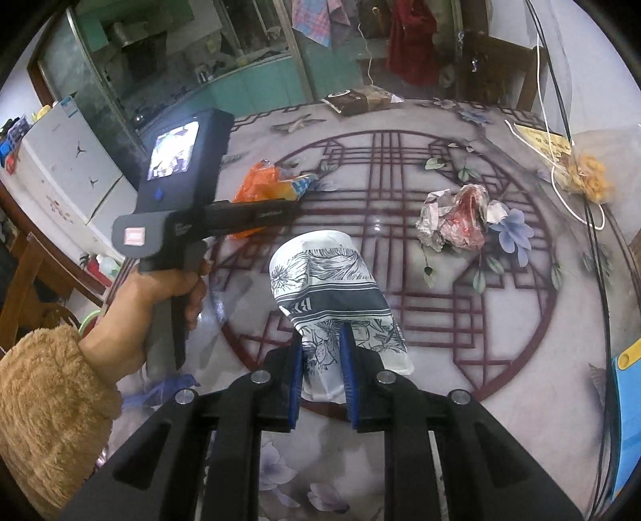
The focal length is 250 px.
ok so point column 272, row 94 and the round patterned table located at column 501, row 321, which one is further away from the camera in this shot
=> Point column 272, row 94
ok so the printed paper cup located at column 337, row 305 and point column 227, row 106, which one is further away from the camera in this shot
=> Point column 227, row 106
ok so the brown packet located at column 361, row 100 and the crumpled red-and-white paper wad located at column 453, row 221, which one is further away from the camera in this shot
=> The brown packet
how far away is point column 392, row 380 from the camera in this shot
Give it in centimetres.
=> About 7 centimetres
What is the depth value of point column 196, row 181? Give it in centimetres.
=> About 14 centimetres
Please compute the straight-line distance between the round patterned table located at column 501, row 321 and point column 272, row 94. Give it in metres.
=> About 2.76 metres
